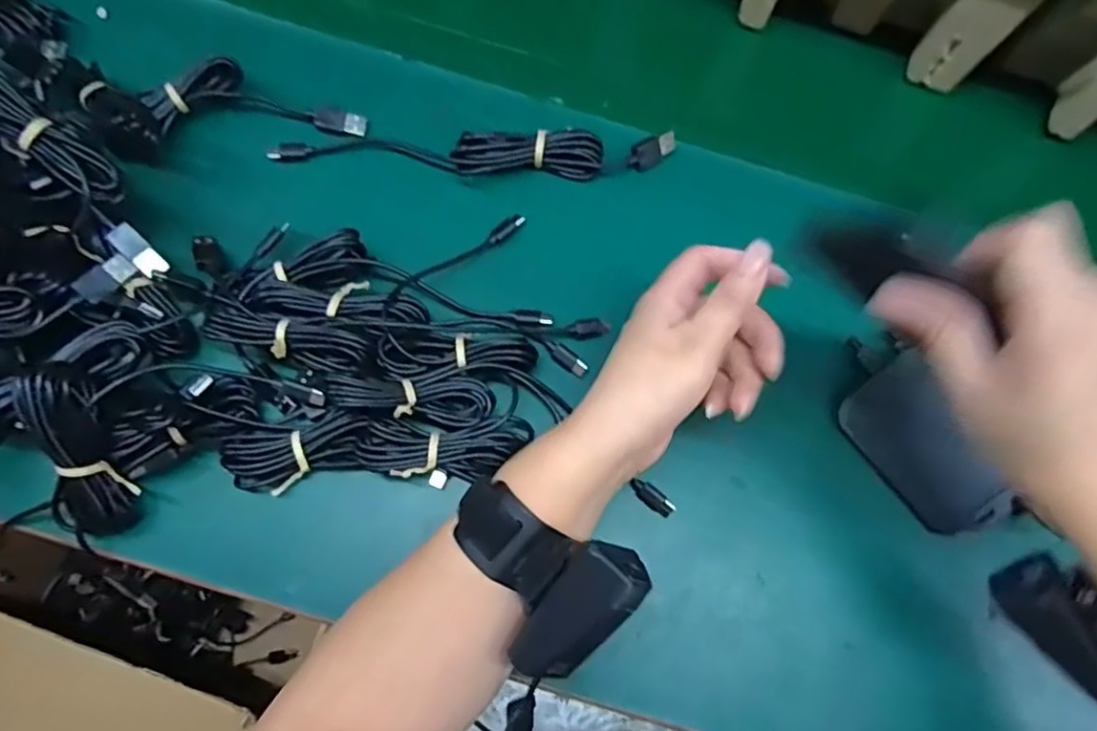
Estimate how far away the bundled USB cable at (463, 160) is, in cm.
40.4
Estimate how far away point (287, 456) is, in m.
0.345
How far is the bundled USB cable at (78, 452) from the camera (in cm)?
33.1
